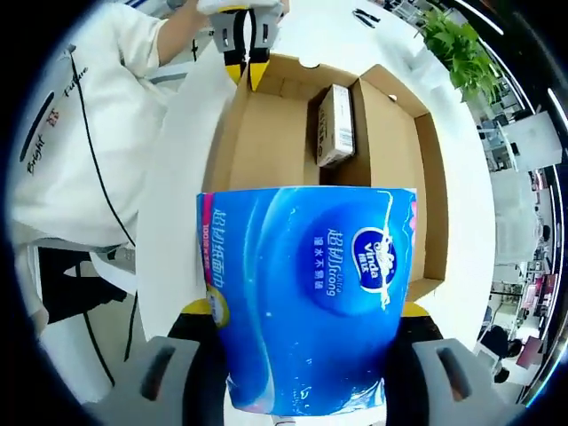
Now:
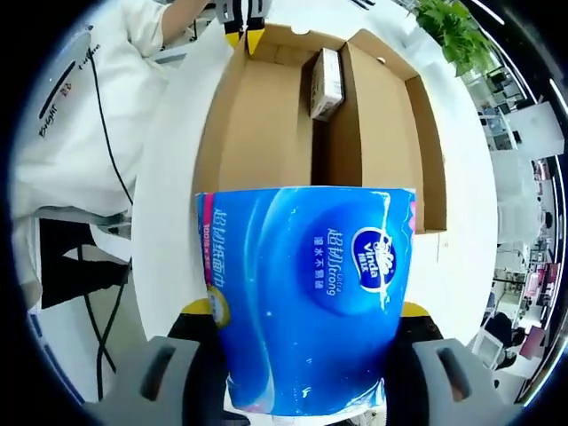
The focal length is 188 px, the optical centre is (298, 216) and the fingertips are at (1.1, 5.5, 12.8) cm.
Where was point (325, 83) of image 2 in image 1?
[335, 132]
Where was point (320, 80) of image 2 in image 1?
[329, 125]
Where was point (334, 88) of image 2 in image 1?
[344, 138]
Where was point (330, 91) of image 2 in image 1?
[340, 143]
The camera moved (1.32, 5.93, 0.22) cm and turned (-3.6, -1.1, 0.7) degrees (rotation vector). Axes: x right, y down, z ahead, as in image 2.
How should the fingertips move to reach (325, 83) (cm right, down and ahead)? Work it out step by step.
Same point in image 1: (335, 132)
Lens distortion: too large to triangulate
Estimated depth ≈ 20.4 cm
Right of the camera ≈ 3.5 cm
Down from the camera ≈ -17.8 cm
Offset = (right, down, depth) − fingertips = (3.5, -17.8, 20.4) − (1.1, 5.5, 12.8) = (2.4, -23.3, 7.6) cm
Is that point where the fingertips would close? no
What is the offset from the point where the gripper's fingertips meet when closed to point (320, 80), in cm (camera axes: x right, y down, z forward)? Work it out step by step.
Same point in image 1: (329, 125)
Lens distortion: too large to triangulate
Estimated depth ≈ 21.8 cm
Right of the camera ≈ 3.2 cm
Down from the camera ≈ -19.7 cm
Offset = (right, down, depth) − fingertips = (3.2, -19.7, 21.8) − (1.1, 5.5, 12.8) = (2.1, -25.2, 9.0) cm
Is that point where the fingertips would close? no
